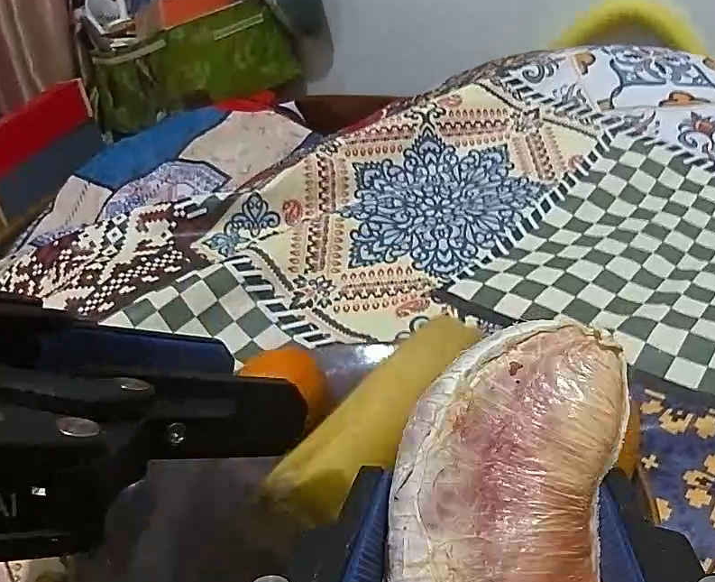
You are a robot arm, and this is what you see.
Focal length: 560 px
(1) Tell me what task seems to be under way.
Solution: The gripper seems to be picking up or moving a piece of food.
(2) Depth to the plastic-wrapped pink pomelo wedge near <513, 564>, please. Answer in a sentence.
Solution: The plastic-wrapped pink pomelo wedge near <513, 564> sits 0.093 m from the camera.
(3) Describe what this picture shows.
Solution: A robot gripper holds a pinkish, pale-edged piece that looks like a citrus segment, with a long yellow item and an orange object behind it and a patchwork-patterned cloth in the background.
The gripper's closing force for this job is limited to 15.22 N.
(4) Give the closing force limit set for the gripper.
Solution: The closing force limit is 15.22 N.
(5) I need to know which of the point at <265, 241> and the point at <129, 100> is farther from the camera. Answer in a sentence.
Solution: Between the point at <265, 241> and the point at <129, 100>, the greater distance from the camera belongs to the point at <129, 100>.
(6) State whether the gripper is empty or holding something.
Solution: The gripper appears to be holding something between its jaws.
